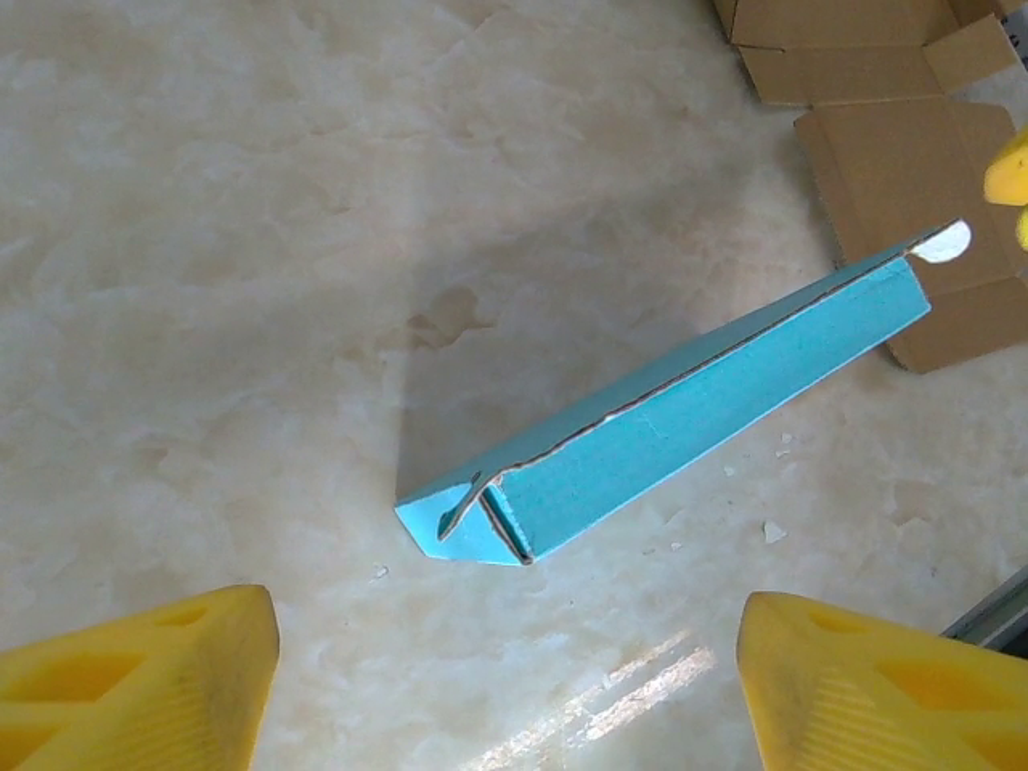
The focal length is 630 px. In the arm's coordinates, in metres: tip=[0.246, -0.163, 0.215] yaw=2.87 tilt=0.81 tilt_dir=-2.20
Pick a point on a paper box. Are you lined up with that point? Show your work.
Paper box: at (522, 498)
Where the gripper would land if it went straight down: (350, 591)
Gap right in the picture ≈ 0.029 m
Gap up in the picture ≈ 0.027 m
Picture right, in the arm's axes = (cos(yaw), sin(yaw)) = (cos(2.87), sin(2.87)) = (-0.963, 0.268)
Picture up, in the arm's axes = (-sin(yaw), cos(yaw)) = (-0.268, -0.963)
Move = gap right × picture right + gap up × picture up = 0.029 × (-0.963, 0.268) + 0.027 × (-0.268, -0.963) = (-0.035, -0.018) m
Target = tip + move = (0.246, -0.163) + (-0.035, -0.018) = (0.211, -0.181) m
Distance to move = √((-0.035)² + (-0.018)²) = 0.039 m
Lined up (within 0.02 m)? 0.039 ≥ 0.02, so no
